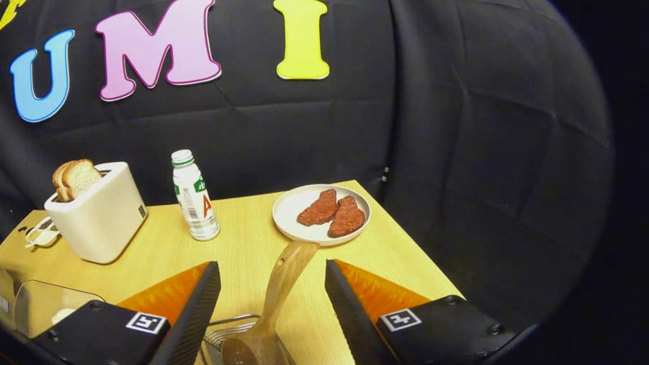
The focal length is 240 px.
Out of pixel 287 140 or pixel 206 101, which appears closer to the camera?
pixel 206 101

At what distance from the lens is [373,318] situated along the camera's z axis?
0.279ft

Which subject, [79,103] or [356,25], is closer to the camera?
[79,103]

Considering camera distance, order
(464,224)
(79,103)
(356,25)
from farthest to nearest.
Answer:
(464,224) → (356,25) → (79,103)

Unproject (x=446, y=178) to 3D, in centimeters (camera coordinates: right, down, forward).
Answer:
(42.8, -0.4, 72.8)

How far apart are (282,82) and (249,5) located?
295mm

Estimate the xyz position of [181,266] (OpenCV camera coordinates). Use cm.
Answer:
(-24.4, 18.1, 33.7)

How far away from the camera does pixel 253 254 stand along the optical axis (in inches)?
15.32

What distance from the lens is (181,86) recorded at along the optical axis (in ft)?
1.57

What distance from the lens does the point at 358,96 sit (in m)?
0.73

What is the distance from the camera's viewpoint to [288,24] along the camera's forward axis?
525 millimetres

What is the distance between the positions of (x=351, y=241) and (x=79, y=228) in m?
0.50

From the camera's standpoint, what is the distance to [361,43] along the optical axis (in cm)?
64.5

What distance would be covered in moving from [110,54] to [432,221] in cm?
121.5

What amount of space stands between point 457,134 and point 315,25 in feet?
1.93

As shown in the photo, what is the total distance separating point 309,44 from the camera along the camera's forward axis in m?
0.58

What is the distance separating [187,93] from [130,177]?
29.8 centimetres

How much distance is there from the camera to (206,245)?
39.7 centimetres

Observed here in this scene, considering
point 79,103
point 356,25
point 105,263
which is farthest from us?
point 356,25

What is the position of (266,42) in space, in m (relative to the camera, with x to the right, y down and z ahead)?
(-0.142, -0.446, 0.525)

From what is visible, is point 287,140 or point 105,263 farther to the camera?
point 287,140

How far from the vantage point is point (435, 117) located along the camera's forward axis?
2.285ft

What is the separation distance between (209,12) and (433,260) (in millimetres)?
1210
